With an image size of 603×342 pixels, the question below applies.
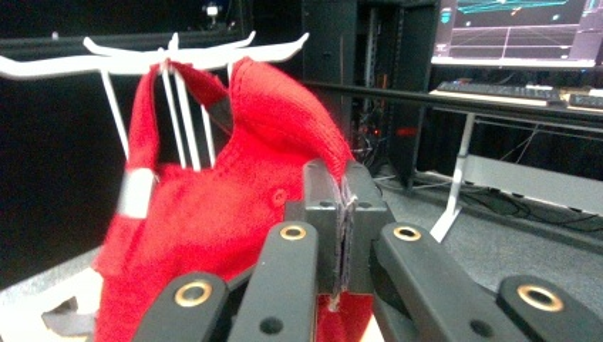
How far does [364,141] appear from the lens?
2098 mm

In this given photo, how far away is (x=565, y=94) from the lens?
1.179 m

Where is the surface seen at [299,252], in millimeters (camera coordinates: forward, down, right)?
(65, 17, 0)

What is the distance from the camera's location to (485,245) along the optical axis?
60.56 inches

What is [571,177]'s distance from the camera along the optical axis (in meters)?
1.360

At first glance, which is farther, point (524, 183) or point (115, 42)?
point (524, 183)

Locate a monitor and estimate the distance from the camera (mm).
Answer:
(519, 27), 1264 mm

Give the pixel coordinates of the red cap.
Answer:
(214, 214)

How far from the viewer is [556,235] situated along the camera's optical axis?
1602mm

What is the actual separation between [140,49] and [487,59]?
142.4 centimetres

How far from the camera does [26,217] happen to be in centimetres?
101.5

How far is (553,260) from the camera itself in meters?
1.441

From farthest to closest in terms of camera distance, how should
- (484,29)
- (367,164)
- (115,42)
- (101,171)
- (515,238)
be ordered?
(367,164)
(515,238)
(484,29)
(101,171)
(115,42)

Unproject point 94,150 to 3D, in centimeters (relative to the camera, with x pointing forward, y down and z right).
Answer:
(113.9, -7.5, -76.6)

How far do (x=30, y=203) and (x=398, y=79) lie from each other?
6.168 ft

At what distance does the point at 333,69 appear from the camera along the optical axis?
5.018ft

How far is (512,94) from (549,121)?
0.356 metres

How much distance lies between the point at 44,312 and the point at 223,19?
50.02 inches

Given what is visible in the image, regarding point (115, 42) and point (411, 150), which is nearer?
point (115, 42)
